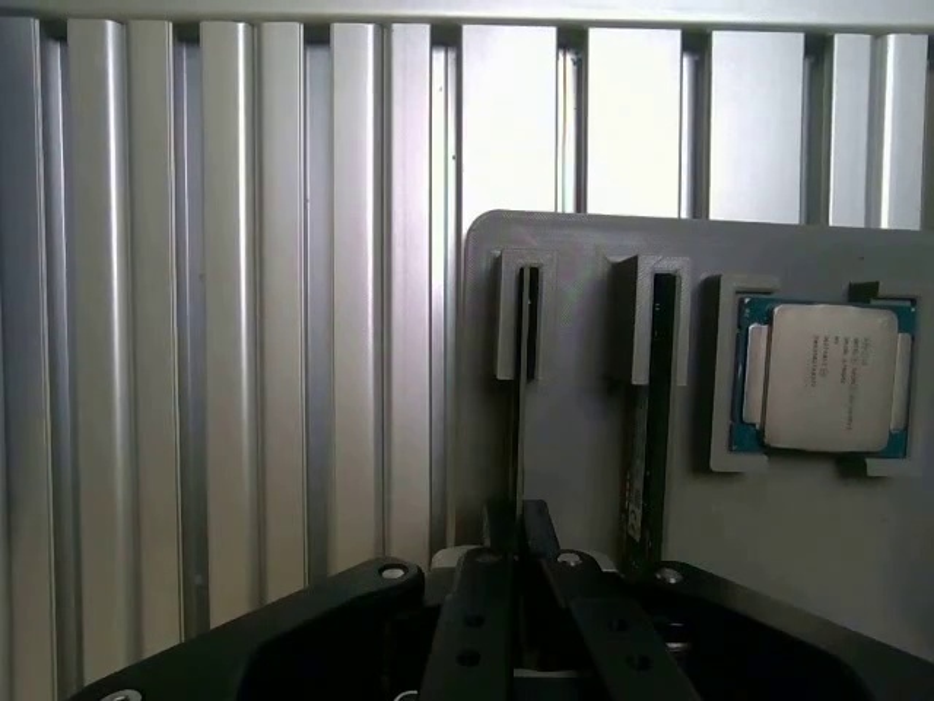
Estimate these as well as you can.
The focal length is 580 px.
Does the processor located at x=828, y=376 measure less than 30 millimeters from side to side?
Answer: no
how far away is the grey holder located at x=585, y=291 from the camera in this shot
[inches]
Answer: Its depth is about 6.9 inches.
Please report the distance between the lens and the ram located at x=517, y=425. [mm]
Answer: 165 millimeters or so.
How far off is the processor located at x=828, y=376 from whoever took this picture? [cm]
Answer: 16.2 centimeters.
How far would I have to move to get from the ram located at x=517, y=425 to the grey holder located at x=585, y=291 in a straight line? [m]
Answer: I get 0.046 meters.
